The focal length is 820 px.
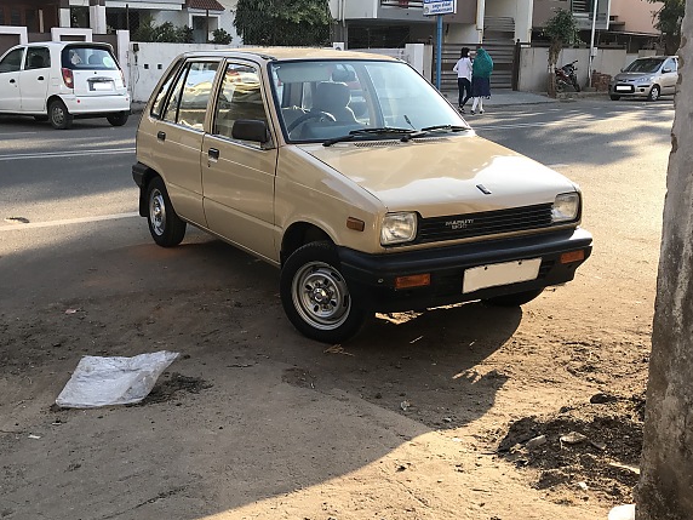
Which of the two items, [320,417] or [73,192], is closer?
[320,417]

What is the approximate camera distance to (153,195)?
7.33 m

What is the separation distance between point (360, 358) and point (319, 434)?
1105 mm

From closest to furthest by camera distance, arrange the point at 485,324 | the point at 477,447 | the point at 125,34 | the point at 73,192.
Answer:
the point at 477,447 < the point at 485,324 < the point at 73,192 < the point at 125,34

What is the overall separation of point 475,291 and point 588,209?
16.6ft

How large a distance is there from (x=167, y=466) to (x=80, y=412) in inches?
34.4

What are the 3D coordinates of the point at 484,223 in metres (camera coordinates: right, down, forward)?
(0.79, -0.21, 4.76)

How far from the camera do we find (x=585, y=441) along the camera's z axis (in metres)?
3.69

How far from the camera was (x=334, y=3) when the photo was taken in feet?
112

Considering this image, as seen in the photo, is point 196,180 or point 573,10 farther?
point 573,10

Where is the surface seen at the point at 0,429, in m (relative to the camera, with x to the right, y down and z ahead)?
(-1.71, 0.84, 3.98)

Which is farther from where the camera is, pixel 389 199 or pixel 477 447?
pixel 389 199

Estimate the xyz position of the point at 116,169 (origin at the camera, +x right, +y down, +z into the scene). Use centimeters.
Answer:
(-322, -127, 1131)

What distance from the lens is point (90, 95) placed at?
16572 mm

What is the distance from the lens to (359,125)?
5.57 meters

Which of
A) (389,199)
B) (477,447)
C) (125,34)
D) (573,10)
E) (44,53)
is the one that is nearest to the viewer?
(477,447)

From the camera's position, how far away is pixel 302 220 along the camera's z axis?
5028mm

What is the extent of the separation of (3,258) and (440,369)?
13.5 feet

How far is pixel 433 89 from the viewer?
20.6 ft

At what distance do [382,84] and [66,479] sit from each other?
3.63 metres

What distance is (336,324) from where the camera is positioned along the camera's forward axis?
16.2 feet

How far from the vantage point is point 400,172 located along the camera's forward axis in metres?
4.88

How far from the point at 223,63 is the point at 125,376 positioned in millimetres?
2720
